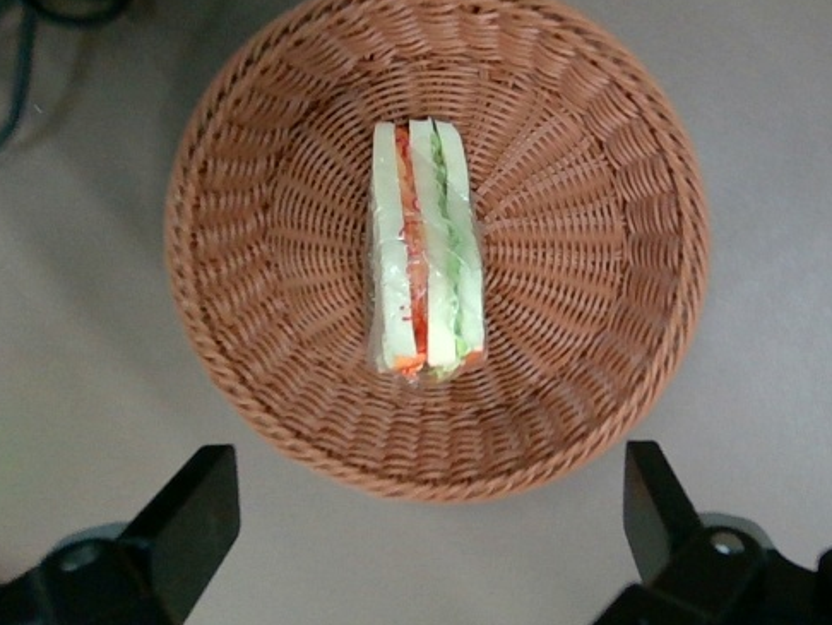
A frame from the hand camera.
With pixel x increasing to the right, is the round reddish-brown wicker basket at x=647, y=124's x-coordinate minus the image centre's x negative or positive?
positive
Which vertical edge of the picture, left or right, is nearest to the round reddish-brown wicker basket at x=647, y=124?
right
